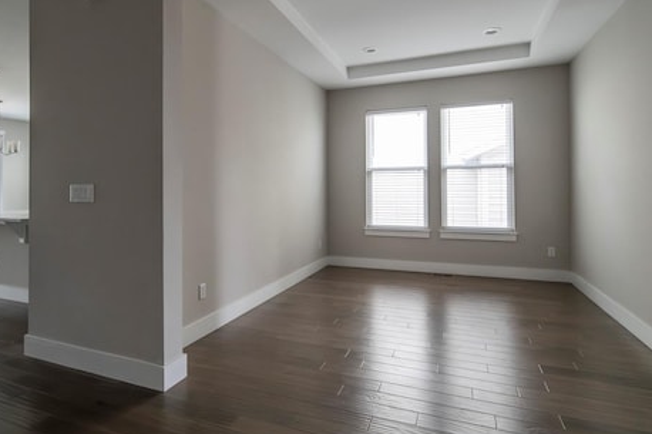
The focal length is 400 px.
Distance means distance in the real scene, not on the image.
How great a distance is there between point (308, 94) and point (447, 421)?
4.31 meters

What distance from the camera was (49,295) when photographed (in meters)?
2.60

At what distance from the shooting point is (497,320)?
3.76 meters

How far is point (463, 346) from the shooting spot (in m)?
3.14

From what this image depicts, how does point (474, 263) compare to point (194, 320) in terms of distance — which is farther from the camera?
point (474, 263)

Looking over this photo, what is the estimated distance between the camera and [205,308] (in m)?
3.29

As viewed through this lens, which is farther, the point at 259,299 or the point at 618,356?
the point at 259,299

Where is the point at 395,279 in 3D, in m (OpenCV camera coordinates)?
(0.87, 0.79, 5.33)

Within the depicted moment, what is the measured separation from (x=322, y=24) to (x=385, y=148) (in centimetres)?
241

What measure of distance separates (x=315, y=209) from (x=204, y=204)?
103 inches

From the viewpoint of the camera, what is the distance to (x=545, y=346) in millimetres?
3192

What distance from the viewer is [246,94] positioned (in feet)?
12.6

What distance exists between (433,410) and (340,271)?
143 inches

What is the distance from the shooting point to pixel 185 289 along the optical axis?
3049 mm

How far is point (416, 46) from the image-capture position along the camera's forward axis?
185 inches

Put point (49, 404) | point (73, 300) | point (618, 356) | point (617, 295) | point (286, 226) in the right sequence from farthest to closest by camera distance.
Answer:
point (286, 226) > point (617, 295) > point (618, 356) > point (73, 300) > point (49, 404)

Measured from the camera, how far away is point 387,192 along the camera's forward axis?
5.97 meters

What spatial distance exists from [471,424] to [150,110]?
244 centimetres

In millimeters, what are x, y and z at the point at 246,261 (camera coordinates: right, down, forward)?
(-806, 432, 3930)

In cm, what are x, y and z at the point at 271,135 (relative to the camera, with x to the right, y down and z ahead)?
(-63, -92, 436)

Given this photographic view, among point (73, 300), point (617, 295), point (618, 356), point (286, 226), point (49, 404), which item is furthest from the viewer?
point (286, 226)

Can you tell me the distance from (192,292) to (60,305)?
0.92 metres

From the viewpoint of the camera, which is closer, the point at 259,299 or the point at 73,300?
the point at 73,300
